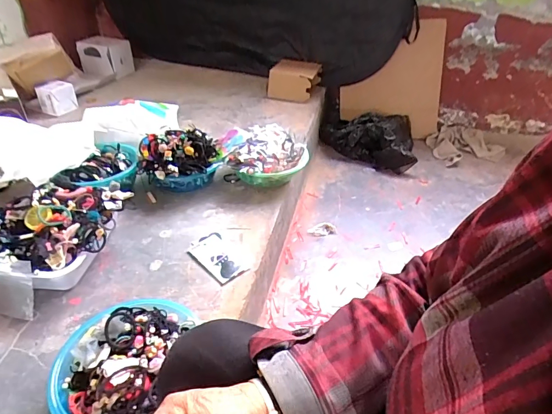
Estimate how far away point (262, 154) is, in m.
1.048
